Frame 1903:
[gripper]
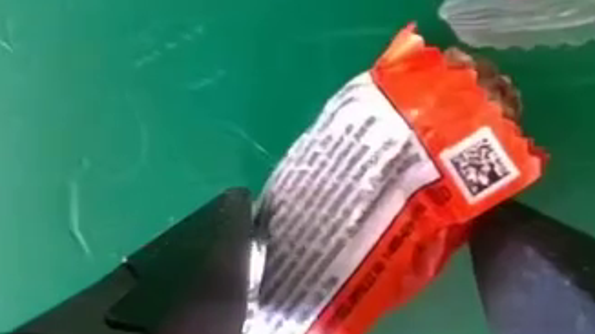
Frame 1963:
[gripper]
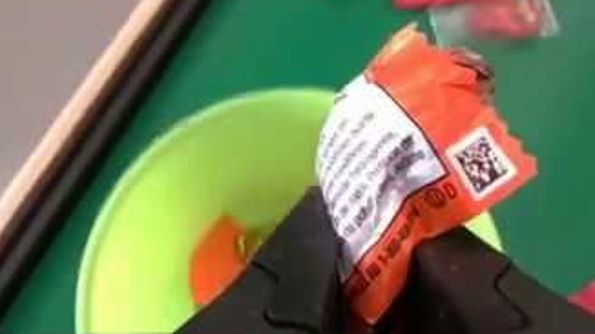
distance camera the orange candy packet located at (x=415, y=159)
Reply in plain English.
It's about 0.081 metres away.

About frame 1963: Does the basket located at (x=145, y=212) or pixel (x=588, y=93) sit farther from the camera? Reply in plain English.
Pixel (x=588, y=93) is more distant.

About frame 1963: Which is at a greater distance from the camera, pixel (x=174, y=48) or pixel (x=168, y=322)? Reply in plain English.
Pixel (x=174, y=48) is the more distant one.

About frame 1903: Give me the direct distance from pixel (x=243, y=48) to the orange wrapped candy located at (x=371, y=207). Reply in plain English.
Looks like 0.035 metres.

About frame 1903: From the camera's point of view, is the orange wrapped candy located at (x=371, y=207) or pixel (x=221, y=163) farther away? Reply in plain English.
The more distant is pixel (x=221, y=163).

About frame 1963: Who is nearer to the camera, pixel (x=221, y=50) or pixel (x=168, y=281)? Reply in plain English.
I'd say pixel (x=168, y=281).

